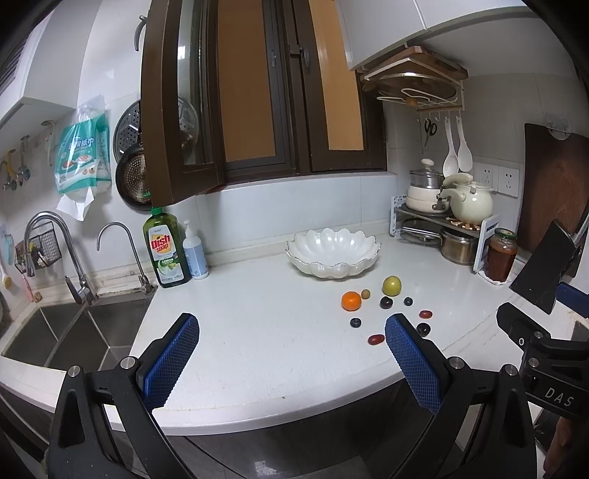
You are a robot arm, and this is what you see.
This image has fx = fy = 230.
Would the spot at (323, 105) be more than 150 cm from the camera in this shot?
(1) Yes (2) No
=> (2) No
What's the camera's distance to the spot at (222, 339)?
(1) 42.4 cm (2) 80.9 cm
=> (1) 42.4 cm
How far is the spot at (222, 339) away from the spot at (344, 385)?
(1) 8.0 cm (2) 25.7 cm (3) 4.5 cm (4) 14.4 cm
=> (2) 25.7 cm
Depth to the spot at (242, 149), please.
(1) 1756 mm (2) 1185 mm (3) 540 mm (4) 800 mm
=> (4) 800 mm
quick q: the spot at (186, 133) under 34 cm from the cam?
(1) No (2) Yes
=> (1) No
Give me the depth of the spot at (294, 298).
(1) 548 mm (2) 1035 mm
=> (1) 548 mm
